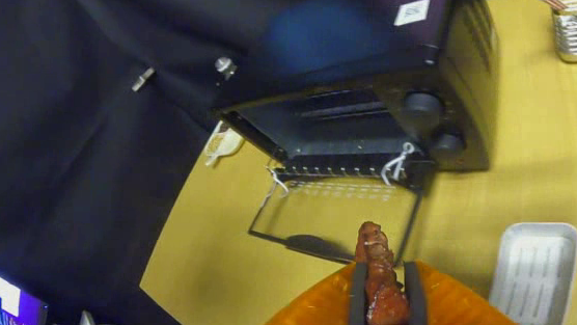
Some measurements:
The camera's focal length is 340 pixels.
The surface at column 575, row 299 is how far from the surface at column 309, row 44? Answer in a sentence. I get 41.6cm.
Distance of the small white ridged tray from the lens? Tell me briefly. Roughly 22.4cm.
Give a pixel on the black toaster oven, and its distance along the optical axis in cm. column 373, row 75, 26.2cm
